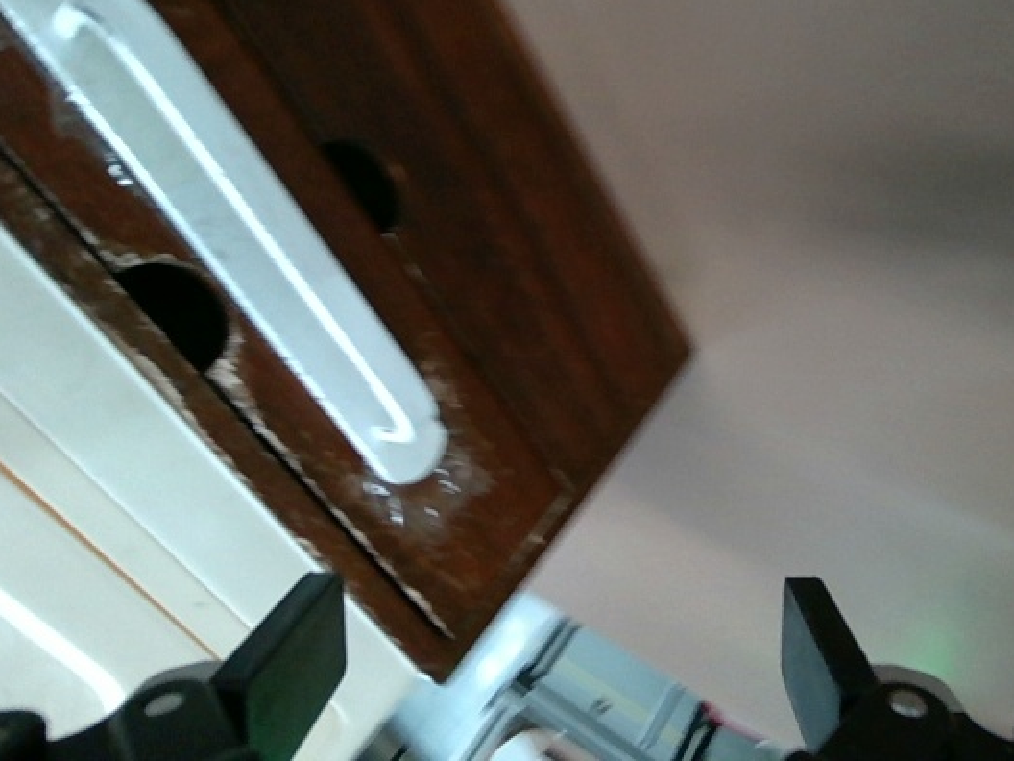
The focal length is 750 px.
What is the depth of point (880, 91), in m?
0.272
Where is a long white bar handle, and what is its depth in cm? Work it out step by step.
Location: (235, 214)
Edge pixels: (182, 235), (268, 164)
Size in pixels = √((268 − 182)² + (235 − 164)²) = 112 px
Actual size ≈ 3.6 cm
Distance = focal length × actual size ÷ size in pixels = 750 × 3.6 ÷ 112 = 24.1 cm
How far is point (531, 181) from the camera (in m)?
0.351
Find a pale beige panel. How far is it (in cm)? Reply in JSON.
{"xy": [110, 494], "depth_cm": 27.1}
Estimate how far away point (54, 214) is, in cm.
21.9
